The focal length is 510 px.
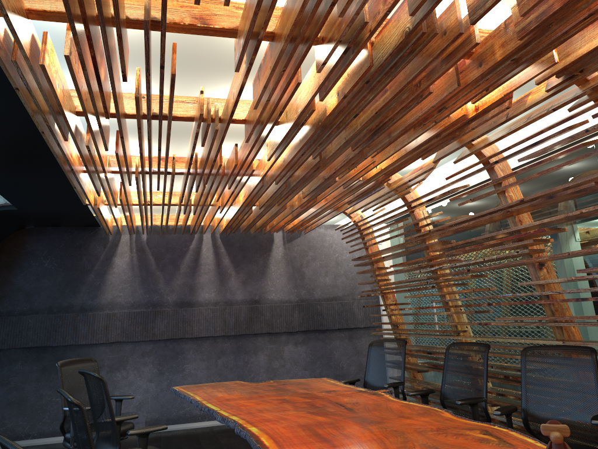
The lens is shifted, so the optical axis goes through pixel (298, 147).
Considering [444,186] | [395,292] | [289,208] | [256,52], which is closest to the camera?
[256,52]

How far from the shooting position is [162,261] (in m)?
8.39

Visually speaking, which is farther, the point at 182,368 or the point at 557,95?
the point at 182,368

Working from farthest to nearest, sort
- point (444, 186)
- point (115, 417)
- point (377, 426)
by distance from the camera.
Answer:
point (444, 186), point (115, 417), point (377, 426)

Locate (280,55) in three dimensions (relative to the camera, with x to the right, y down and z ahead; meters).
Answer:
(-0.10, -0.51, 2.82)

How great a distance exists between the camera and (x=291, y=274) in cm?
887

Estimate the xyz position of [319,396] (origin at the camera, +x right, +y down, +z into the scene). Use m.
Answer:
(0.20, 2.34, 4.82)

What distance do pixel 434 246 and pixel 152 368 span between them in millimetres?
4874

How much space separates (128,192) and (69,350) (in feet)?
10.8

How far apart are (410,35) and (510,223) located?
2687 millimetres

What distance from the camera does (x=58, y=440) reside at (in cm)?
726

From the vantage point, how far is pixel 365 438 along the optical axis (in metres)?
3.13

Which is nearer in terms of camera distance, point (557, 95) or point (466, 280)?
point (557, 95)

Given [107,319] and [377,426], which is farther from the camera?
[107,319]

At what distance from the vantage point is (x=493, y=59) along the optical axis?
10.1 ft

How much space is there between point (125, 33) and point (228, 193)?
3581mm

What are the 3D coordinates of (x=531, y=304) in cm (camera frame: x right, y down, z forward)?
(266, 179, 585)

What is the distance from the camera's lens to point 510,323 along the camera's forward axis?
4683 mm

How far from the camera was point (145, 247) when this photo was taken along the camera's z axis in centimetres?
839

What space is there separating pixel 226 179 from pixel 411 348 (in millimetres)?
3364

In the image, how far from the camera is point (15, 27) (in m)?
2.45

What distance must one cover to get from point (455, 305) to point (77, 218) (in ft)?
17.5

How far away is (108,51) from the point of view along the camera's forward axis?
268 cm
